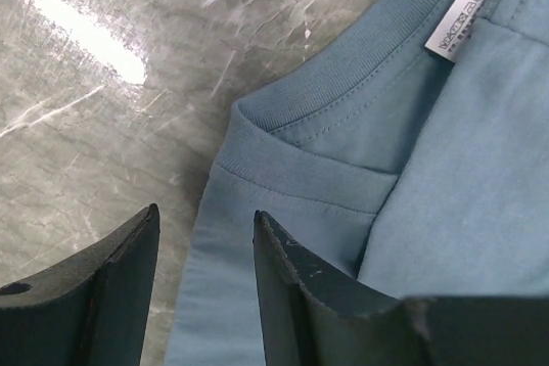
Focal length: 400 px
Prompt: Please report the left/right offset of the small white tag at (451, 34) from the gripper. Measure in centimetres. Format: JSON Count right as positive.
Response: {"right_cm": 8.6}

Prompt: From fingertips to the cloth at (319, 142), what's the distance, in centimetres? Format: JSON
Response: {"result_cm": 5.6}

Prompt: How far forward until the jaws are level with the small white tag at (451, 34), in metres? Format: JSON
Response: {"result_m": 0.044}

